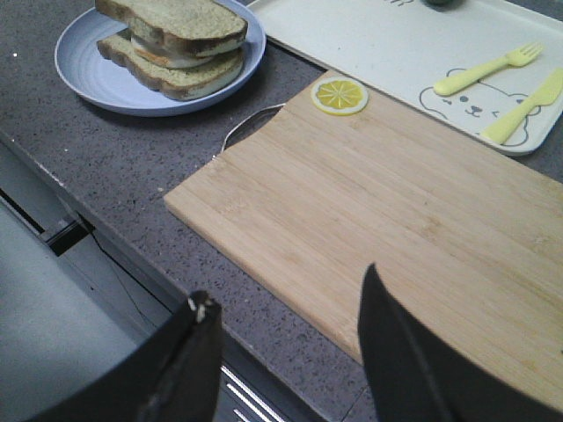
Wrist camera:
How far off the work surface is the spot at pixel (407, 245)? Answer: about 16 mm
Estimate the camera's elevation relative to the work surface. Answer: about 304 mm
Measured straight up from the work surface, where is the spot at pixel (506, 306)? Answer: about 15 mm
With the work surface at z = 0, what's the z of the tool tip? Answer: about 192 mm
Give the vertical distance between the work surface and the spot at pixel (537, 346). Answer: about 15 mm
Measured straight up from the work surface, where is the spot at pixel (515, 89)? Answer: about 0 mm
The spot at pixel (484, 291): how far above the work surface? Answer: about 16 mm
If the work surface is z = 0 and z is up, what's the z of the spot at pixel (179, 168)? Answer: about 0 mm
